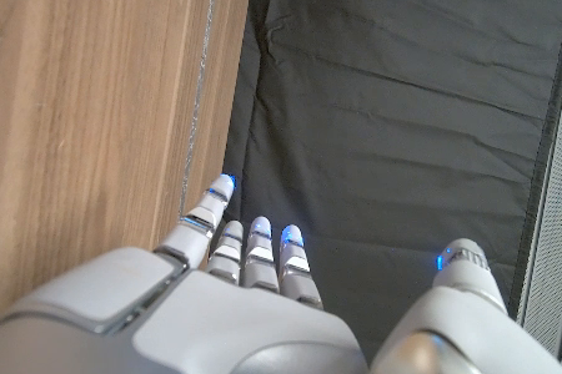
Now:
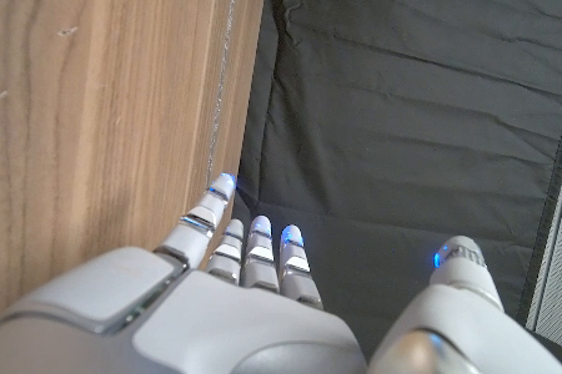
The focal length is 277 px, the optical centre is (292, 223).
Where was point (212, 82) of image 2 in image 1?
[187, 101]
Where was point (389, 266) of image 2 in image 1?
[374, 286]
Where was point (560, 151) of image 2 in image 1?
[536, 171]
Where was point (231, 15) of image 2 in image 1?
[208, 33]
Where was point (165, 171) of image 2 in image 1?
[127, 196]
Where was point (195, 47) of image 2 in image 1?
[165, 65]
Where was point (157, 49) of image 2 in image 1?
[116, 65]
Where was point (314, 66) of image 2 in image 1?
[296, 86]
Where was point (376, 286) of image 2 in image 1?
[362, 307]
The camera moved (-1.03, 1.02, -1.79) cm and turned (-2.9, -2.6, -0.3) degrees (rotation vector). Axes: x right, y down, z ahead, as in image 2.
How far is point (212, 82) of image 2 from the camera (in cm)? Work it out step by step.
Same point in image 1: (187, 101)
Lens distortion: small, but non-square pixels can throw off triangulation
Depth by eye ≈ 34.6 cm
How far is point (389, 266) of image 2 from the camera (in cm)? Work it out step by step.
Same point in image 1: (374, 286)
Lens distortion: small
With the camera's turn undone = (374, 286) rotated by (2.9, 2.6, 0.3) degrees = (387, 273)
Disparity in y = 273 - 266 = 7 px, too small to triangulate
Depth by eye ≈ 69.0 cm
